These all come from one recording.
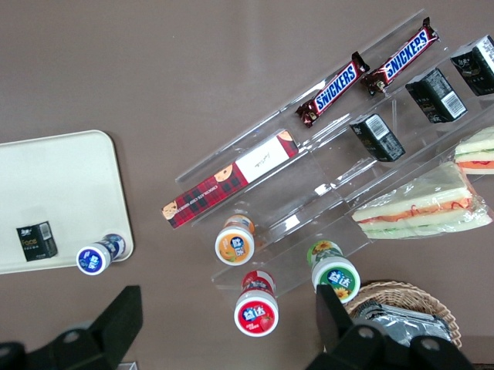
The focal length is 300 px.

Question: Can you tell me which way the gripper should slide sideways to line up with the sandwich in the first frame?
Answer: right

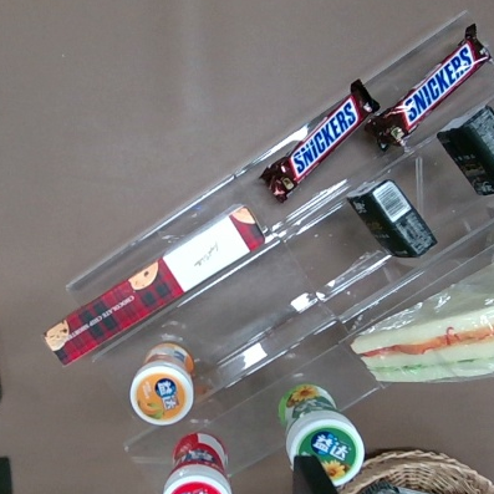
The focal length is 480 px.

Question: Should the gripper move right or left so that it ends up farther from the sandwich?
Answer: left

